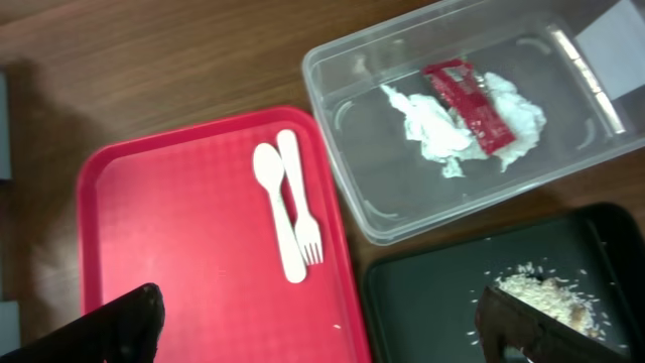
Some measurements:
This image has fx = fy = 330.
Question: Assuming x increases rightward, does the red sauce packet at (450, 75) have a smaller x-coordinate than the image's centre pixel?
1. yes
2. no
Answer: 2. no

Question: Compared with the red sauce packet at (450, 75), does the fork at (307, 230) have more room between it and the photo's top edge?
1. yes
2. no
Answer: 1. yes

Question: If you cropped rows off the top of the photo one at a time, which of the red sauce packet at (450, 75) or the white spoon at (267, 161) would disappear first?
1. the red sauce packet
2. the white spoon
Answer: 1. the red sauce packet

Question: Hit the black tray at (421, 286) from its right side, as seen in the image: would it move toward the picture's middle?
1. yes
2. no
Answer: 1. yes

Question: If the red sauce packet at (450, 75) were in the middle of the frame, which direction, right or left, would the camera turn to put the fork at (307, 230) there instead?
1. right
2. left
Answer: 2. left

